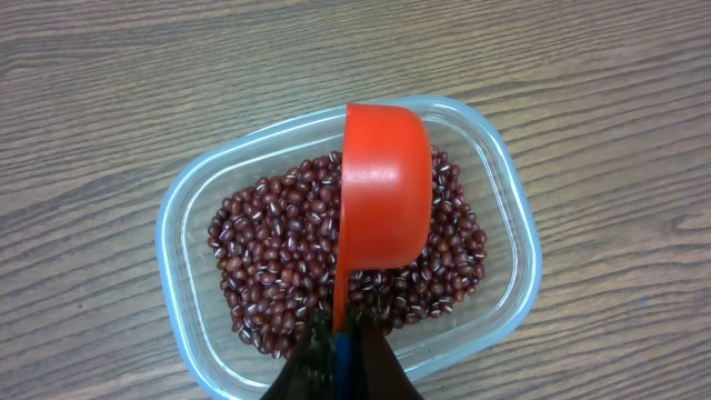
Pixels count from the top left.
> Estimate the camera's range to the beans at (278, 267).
16.8 cm
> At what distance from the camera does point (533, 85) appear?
24.6 cm
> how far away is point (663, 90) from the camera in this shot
25.1 cm
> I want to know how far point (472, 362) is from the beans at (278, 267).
13.7 cm
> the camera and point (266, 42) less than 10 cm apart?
No
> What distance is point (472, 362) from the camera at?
21.9 cm
